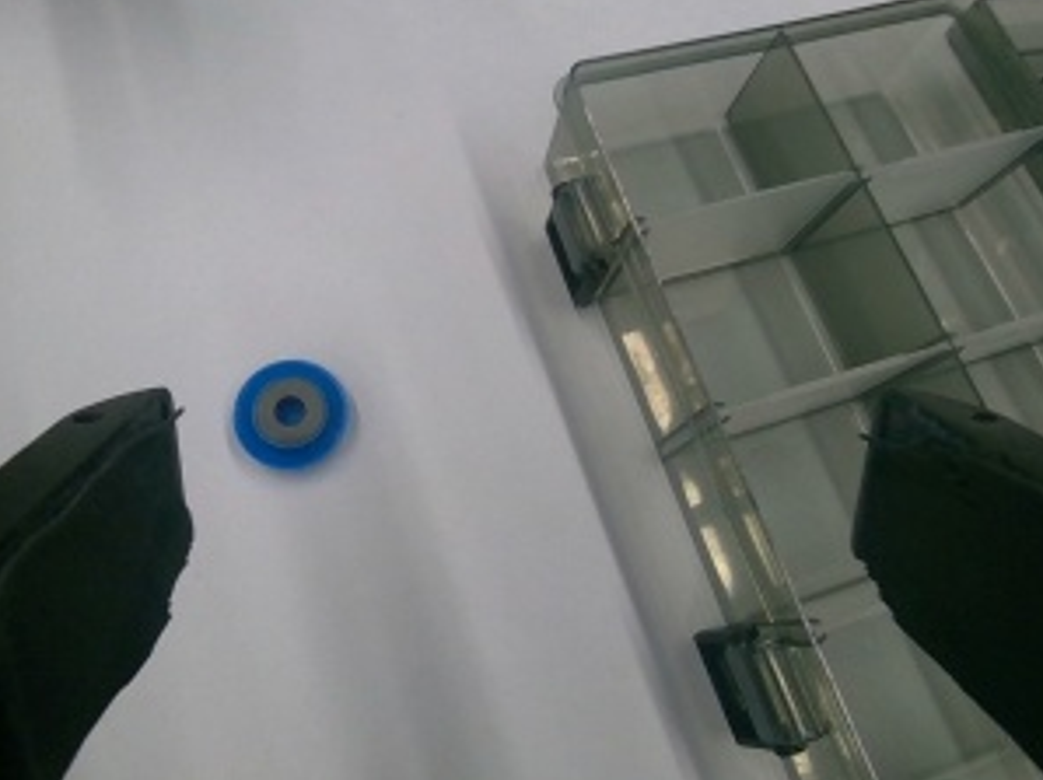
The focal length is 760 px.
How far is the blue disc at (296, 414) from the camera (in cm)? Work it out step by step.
Actual span ≈ 2.8 cm
Opposite edges: (236, 414), (348, 414)
Span in pixels = 348 - 236 = 112 px
Depth = focal length * actual span / span in pixels = 760 * 2.8 / 112 = 19.0 cm
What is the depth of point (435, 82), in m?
0.24
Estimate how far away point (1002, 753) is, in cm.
18.9
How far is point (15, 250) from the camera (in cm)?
21.0
